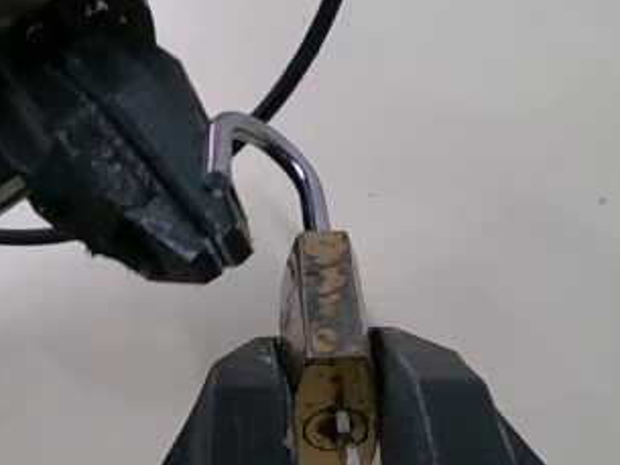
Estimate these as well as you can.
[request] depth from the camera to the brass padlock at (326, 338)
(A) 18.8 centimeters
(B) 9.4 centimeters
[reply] B
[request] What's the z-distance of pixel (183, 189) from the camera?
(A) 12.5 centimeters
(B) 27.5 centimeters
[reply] A
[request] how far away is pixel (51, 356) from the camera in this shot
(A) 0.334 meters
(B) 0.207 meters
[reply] A
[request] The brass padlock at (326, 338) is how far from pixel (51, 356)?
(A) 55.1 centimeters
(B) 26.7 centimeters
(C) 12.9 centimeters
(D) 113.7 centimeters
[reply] B
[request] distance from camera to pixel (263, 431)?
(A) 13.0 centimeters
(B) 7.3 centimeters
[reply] B
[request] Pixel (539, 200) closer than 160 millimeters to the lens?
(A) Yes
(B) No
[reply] B
